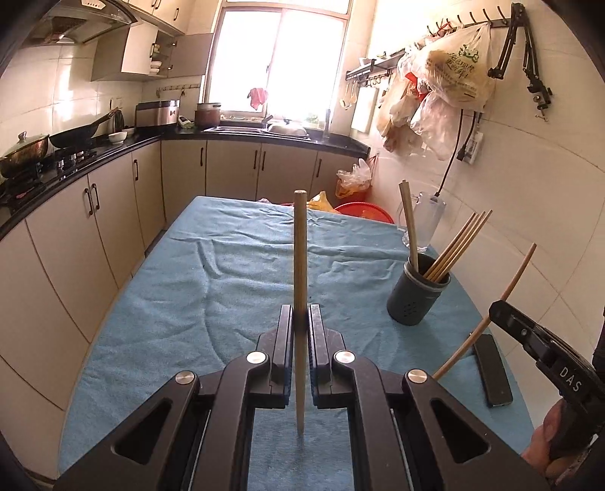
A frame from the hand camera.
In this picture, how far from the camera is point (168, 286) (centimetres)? I'd estimate 32.9 centimetres.
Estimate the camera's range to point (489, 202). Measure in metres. Close to 0.502 metres.
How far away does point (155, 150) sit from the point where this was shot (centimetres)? It's about 121.8 centimetres away.
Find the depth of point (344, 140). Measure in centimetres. Roughly 173.8 centimetres from the viewpoint.
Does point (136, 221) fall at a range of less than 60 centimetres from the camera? no
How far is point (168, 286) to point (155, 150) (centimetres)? 137.3 centimetres or so.
